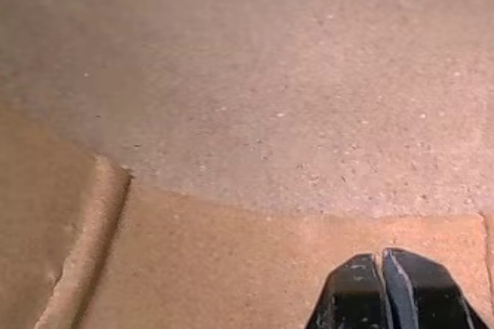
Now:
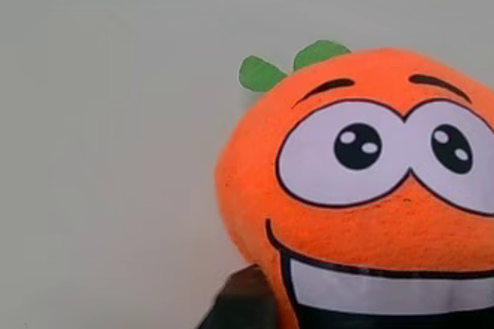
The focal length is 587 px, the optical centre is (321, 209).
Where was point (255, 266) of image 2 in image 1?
on the gripper
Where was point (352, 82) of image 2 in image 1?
out of view
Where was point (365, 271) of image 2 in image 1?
moved
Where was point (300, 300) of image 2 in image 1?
moved
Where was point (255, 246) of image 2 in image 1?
moved
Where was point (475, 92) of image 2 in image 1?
out of view
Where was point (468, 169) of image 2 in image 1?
out of view
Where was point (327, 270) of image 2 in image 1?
moved
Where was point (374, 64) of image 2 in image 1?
out of view
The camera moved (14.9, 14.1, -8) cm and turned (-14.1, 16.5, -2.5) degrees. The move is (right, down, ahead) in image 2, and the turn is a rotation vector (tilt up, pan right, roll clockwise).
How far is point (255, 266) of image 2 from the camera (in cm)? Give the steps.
Match in image 1: it moves with the camera, so can't triangulate
Depth by eye ≈ 9.2 cm
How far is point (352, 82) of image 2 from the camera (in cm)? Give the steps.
Match in image 1: out of view, so can't triangulate
Depth by eye ≈ 9.6 cm
